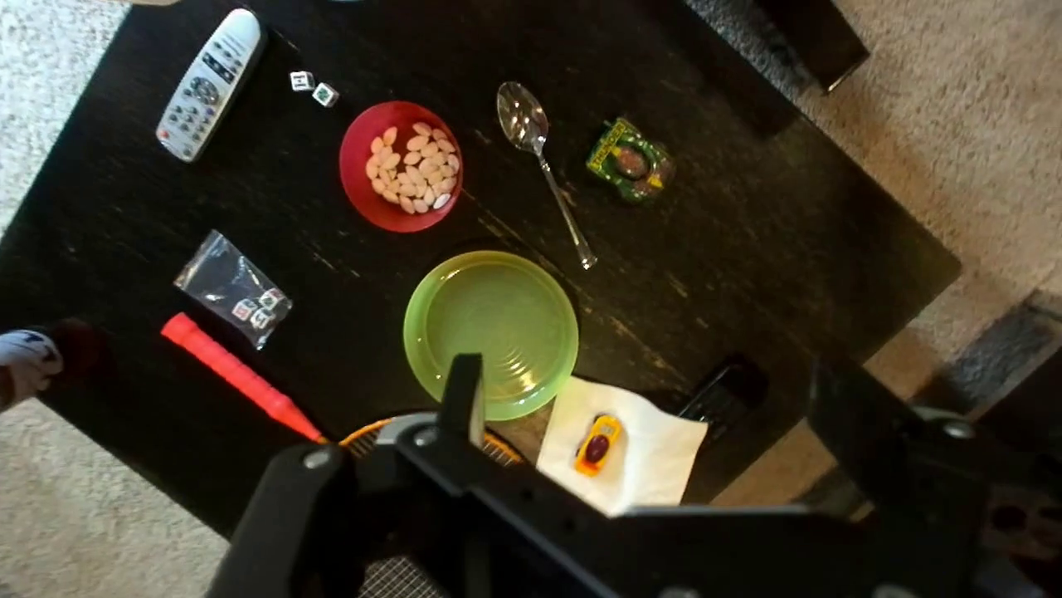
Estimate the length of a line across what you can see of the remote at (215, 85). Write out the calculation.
Real span: about 5.3 cm
Opposite edges: (187, 68), (235, 97)
Span in pixels = sqrt((235 - 187)^2 + (97 - 68)^2) = 56 px
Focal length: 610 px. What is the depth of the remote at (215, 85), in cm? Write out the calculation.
Distance from the camera = focal length * real span / span in pixels = 610 * 5.3 / 56 = 57.7 cm
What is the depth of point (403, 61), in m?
0.599
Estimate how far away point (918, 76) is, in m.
0.897
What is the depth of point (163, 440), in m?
0.749
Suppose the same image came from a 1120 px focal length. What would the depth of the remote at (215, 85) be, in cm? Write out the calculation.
Distance from the camera = focal length * real span / span in pixels = 1120 * 5.3 / 56 = 106.0 cm
